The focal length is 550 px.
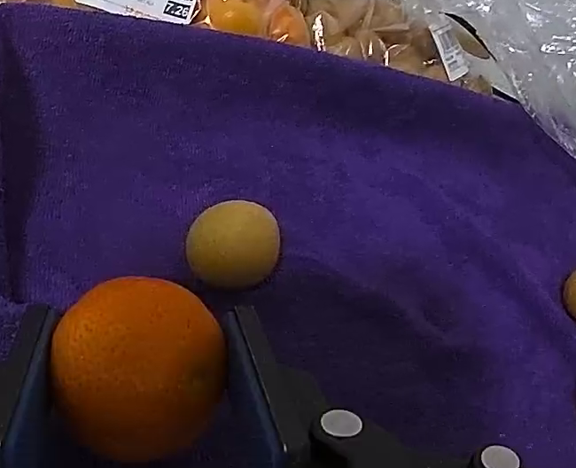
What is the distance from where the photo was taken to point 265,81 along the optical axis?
0.212m

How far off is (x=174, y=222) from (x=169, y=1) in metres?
0.122

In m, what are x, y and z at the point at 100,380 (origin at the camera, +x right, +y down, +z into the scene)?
(-0.034, 0.028, 0.096)

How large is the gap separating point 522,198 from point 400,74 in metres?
0.098

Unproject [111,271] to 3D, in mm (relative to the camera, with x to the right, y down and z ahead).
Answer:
(-51, 11, 153)

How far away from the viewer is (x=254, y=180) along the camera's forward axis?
0.663ft

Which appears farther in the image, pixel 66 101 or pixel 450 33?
pixel 450 33

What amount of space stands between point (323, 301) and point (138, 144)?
0.085 metres

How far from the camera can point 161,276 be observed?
15.9 centimetres

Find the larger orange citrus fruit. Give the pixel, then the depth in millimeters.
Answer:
(138, 367), 99 millimeters

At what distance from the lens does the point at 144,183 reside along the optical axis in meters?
0.180

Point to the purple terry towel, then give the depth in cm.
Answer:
[327,135], 23.1 cm

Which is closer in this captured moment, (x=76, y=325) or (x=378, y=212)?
(x=76, y=325)

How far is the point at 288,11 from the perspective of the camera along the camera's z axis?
262 millimetres

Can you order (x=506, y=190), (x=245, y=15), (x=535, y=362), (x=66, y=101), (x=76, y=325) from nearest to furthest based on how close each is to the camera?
(x=76, y=325)
(x=66, y=101)
(x=535, y=362)
(x=245, y=15)
(x=506, y=190)

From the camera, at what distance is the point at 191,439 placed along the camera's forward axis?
0.354ft

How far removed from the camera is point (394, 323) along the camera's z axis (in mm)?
182

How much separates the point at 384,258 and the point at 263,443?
12.8cm

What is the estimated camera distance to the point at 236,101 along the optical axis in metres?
0.210
